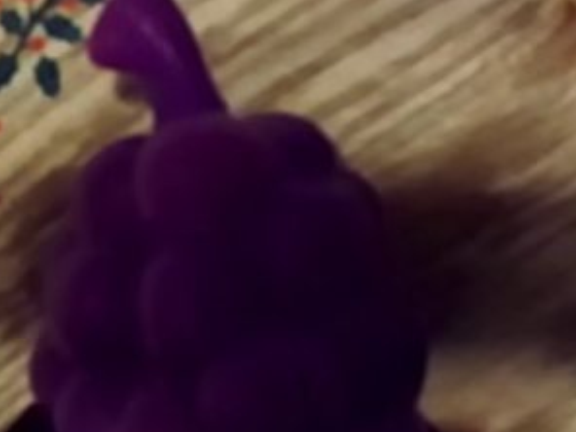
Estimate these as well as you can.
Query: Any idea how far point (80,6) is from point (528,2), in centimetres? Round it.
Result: 9 centimetres
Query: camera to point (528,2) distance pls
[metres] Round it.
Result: 0.14 metres
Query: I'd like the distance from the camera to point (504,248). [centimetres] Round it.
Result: 15 centimetres
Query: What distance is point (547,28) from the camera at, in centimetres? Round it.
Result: 14 centimetres
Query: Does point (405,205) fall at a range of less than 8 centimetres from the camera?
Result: no
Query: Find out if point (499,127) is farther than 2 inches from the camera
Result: yes
